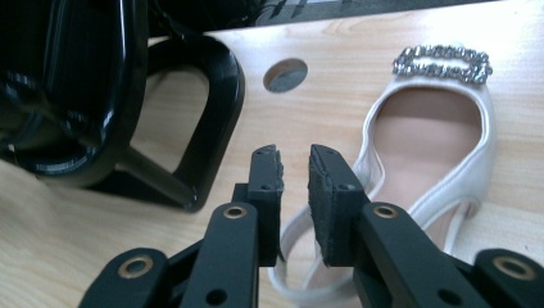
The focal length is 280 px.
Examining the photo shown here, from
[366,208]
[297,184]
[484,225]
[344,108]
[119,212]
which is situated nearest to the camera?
[366,208]

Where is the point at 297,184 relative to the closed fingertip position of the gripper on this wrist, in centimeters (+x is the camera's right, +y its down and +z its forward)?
(1.2, 1.8, 11.5)

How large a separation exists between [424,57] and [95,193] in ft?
1.134

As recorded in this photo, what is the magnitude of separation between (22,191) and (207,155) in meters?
0.301

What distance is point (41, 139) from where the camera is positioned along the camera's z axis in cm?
16.2

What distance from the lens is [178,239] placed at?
24.2 cm

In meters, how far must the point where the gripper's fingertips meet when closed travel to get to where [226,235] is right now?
0.054

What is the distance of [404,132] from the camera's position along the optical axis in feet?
0.670

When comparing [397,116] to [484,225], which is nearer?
[484,225]

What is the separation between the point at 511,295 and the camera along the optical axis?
0.162 ft

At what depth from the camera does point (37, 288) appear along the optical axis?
0.901 feet

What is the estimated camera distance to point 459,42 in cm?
23.7

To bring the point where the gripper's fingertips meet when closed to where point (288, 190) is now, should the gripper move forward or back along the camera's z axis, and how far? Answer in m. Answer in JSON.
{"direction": "forward", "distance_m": 0.115}

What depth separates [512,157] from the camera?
179 mm

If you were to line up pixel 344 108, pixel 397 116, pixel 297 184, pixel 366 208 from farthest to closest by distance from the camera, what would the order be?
pixel 344 108
pixel 297 184
pixel 397 116
pixel 366 208

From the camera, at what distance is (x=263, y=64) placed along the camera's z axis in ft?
1.044

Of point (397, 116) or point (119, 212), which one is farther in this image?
point (119, 212)

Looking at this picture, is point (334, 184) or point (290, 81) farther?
point (290, 81)

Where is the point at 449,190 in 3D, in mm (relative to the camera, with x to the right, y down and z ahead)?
(84, 17, 131)

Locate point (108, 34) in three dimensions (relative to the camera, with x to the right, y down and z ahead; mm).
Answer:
(-105, -77, 179)

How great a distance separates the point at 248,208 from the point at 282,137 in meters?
0.186

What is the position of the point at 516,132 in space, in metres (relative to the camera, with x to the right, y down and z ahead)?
(0.164, -0.014, 0.185)

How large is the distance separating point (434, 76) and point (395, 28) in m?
0.120

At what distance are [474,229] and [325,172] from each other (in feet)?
0.452

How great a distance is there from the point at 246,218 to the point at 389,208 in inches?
1.48

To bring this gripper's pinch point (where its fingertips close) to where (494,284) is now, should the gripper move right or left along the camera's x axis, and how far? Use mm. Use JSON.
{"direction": "right", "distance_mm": 34}

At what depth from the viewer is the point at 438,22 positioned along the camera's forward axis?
0.256 metres
